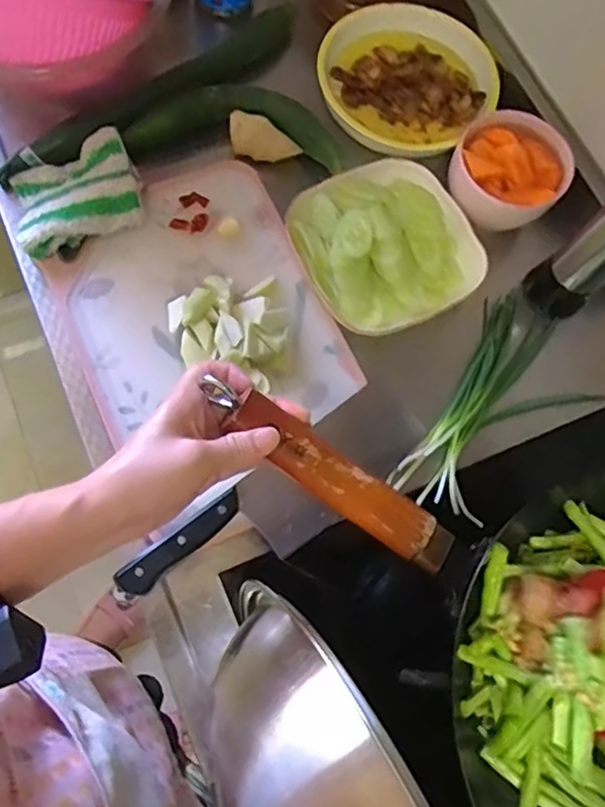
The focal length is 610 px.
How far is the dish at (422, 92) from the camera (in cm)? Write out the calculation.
Endpoints: (317, 80), (500, 80)
Physical size ≈ 20.4 cm
Size in the image = 500 - 317 = 183 px
Depth = focal length * physical size / size in the image = 610 * 20.4 / 183 = 68.0 cm
